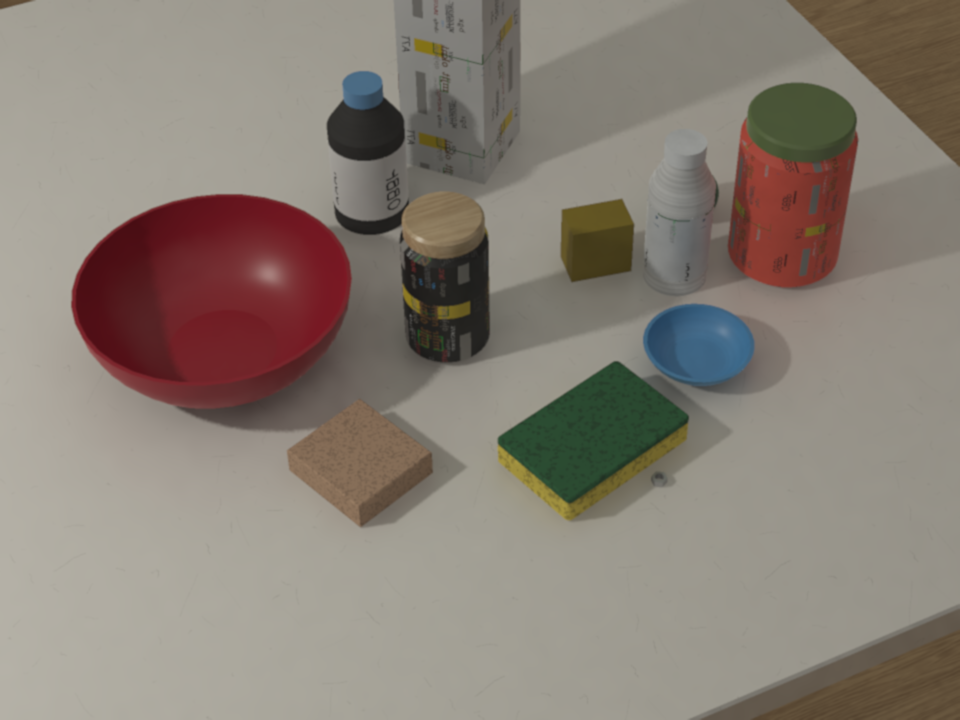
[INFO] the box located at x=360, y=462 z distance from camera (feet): 3.9
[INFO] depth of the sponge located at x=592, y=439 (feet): 4.0
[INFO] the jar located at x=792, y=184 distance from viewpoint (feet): 4.2
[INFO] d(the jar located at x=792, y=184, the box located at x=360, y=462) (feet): 1.2
